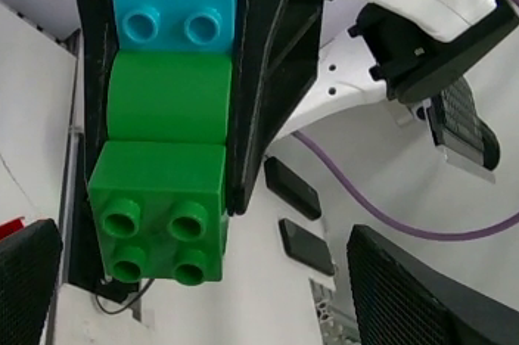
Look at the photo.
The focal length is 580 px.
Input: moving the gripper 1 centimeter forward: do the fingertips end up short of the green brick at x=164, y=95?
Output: Yes.
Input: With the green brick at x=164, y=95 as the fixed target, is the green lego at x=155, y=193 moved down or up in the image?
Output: up
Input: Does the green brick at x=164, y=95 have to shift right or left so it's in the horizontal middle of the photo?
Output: right
